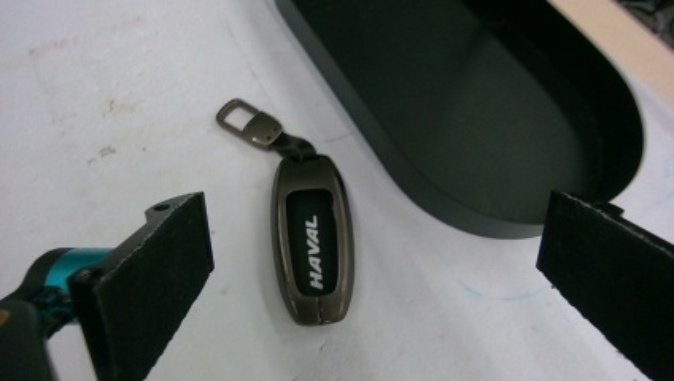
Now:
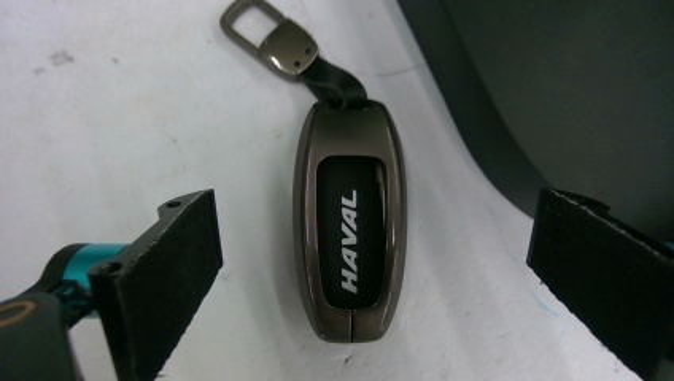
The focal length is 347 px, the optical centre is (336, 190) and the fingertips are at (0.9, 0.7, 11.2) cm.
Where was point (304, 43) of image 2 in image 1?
[272, 124]
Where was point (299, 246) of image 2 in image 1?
[277, 258]
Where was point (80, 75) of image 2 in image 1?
[119, 160]
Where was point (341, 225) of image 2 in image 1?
[307, 241]
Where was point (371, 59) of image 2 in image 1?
[320, 131]
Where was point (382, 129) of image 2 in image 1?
[328, 170]
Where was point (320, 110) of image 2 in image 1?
[285, 163]
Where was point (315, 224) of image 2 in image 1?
[287, 239]
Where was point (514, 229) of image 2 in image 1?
[440, 236]
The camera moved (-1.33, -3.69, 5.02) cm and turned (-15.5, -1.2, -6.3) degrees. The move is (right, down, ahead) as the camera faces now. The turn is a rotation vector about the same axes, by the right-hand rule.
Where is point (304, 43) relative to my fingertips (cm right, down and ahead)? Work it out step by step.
In image 1: (272, 124)
Lens distortion: small
Corrected for the turn = (272, 124) rotated by (15.5, 1.2, 6.3) degrees = (287, 12)
Disparity in y = 12 - 43 = -31 px
Pixels from centre = 12 - 190 = -178 px
Depth = (focal length * move down - pixels from centre * move ahead) / disparity = (347 * (-3.69) - (-178) * 5.02) / (-31) = (-1280.43 - (-893.56)) / (-31) = -386.87 / (-31) = 12.5 cm
Right of the camera = (x - centre x) * depth / focal length = (304 - 336) * 12.5 / 347 = -1.2 cm
Down from the camera = (y - centre y) * depth / focal length = (43 - 190) * 12.5 / 347 = -5.3 cm
From the fingertips = (right, down, depth) - fingertips = (-1.2, -5.3, 12.5) - (0.9, 0.7, 11.2) = (-2.1, -6.0, 1.3) cm
If I closed now, would that point be between the fingertips? no
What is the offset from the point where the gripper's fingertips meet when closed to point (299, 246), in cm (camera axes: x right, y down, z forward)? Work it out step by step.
In image 1: (277, 258)
Lens distortion: small
Corrected for the turn = (277, 258) rotated by (15.5, 1.2, 6.3) degrees = (283, 157)
Disparity in y = 157 - 246 = -89 px
Pixels from centre = 157 - 190 = -33 px
Depth = (focal length * move down - pixels from centre * move ahead) / disparity = (347 * (-3.69) - (-33) * 5.02) / (-89) = (-1280.43 - (-165.66)) / (-89) = -1114.77 / (-89) = 12.5 cm
Right of the camera = (x - centre x) * depth / focal length = (299 - 336) * 12.5 / 347 = -1.3 cm
Down from the camera = (y - centre y) * depth / focal length = (246 - 190) * 12.5 / 347 = 2.0 cm
From the fingertips = (right, down, depth) - fingertips = (-1.3, 2.0, 12.5) - (0.9, 0.7, 11.2) = (-2.2, 1.3, 1.3) cm
If I closed now, would that point be between the fingertips? maybe
